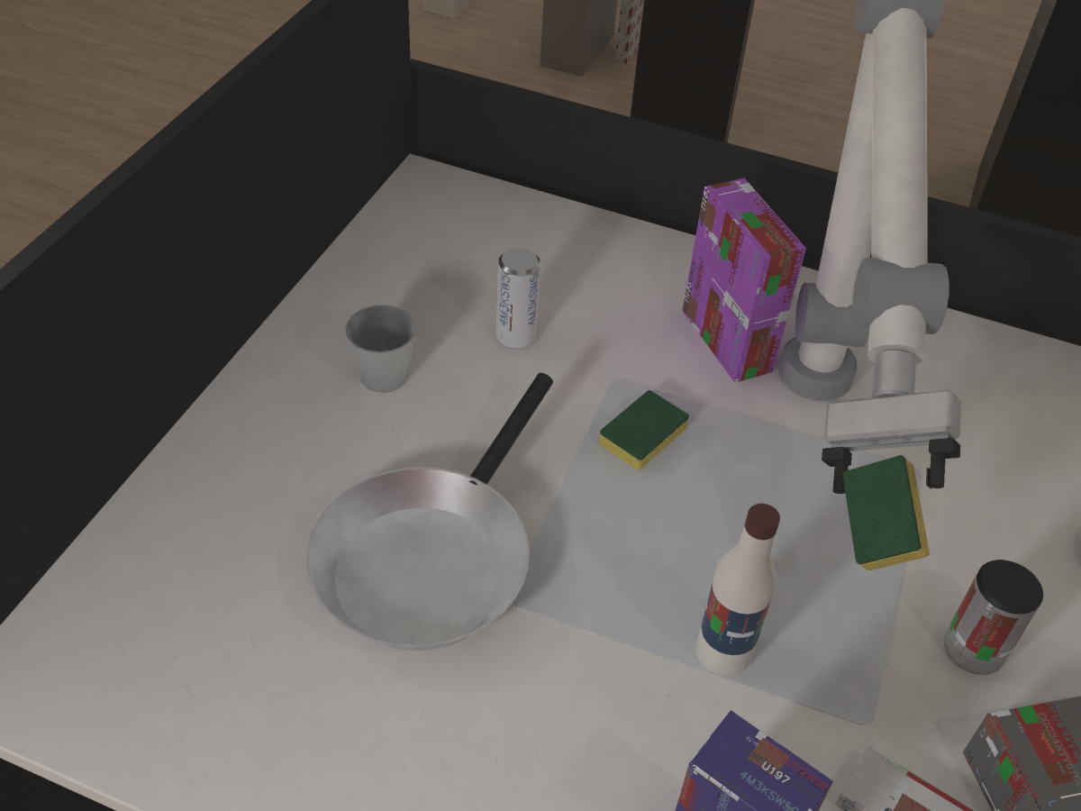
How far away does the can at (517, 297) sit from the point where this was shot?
151 cm
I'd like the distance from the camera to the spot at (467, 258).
171 cm
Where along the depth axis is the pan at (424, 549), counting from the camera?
134 cm
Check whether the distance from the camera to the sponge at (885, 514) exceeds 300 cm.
No
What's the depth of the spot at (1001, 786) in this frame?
114 cm
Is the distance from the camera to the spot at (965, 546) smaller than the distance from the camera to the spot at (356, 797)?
No
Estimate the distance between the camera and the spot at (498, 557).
134 cm
